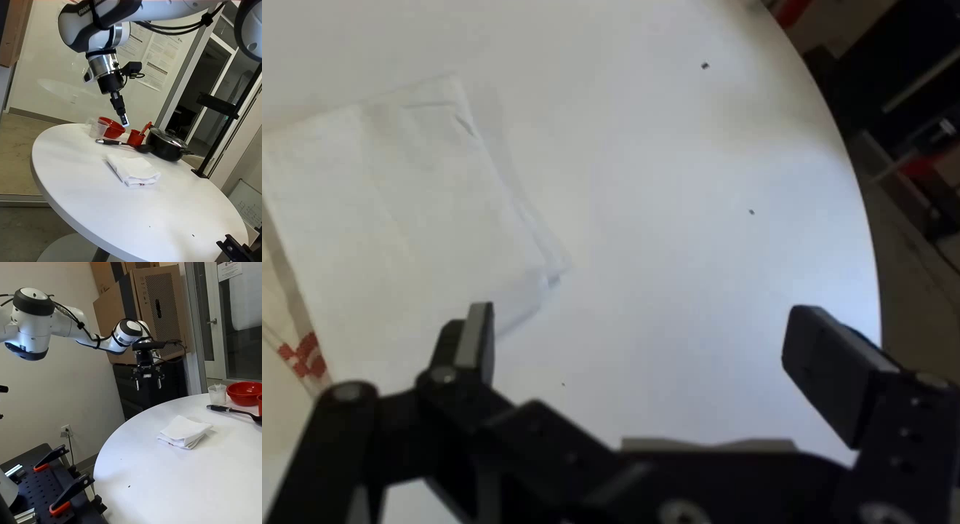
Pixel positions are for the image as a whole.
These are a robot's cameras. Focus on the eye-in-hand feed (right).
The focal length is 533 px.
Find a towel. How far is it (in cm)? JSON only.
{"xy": [406, 210], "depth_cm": 37.0}
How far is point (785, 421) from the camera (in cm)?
35.9
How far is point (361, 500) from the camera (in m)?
0.083
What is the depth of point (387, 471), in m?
0.111
